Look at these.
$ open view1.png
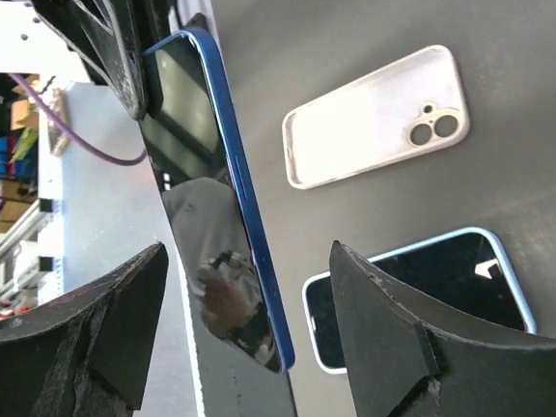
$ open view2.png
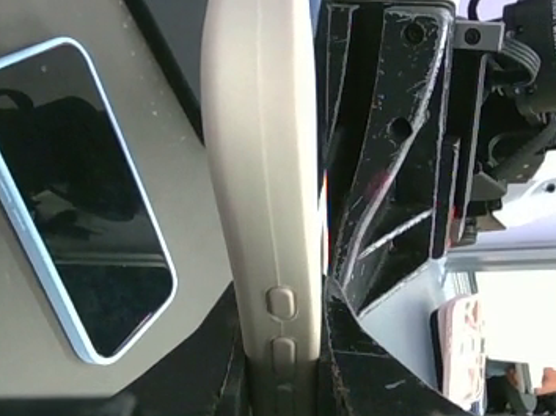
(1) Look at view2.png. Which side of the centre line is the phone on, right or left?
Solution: left
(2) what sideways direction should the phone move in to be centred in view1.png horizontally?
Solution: right
